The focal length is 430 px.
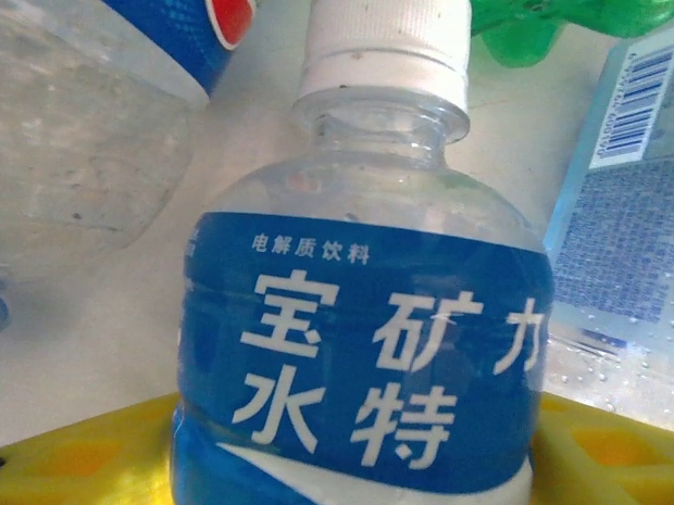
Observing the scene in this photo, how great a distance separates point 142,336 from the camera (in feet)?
0.338

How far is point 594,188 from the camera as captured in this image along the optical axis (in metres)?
0.101

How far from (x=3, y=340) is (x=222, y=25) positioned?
86mm

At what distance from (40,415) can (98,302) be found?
1.16 inches

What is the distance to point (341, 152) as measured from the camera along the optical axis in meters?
0.068

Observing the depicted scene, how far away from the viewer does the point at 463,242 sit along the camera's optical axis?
0.057m

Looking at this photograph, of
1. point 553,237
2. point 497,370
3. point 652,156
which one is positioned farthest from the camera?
point 553,237

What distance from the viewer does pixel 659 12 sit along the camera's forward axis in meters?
0.084

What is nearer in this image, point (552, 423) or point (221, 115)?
point (552, 423)

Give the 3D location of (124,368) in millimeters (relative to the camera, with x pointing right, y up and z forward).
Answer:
(-51, -28, 103)

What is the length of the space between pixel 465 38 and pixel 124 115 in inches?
2.14

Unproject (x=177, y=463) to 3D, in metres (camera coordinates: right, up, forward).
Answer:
(-0.024, -0.032, 0.063)

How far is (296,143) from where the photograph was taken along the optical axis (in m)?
0.108

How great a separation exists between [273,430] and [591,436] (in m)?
0.054

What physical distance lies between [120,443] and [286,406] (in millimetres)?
35

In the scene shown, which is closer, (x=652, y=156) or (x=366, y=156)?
(x=366, y=156)

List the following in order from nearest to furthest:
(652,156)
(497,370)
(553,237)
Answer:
(497,370), (652,156), (553,237)

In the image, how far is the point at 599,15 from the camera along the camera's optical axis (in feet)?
0.280

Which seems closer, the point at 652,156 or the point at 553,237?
the point at 652,156

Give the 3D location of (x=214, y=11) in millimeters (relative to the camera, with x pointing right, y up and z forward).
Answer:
(-18, 35, 62)

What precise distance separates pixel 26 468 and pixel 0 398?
4.8 centimetres

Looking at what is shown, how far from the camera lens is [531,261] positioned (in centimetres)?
6.1

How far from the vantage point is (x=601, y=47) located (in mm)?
125
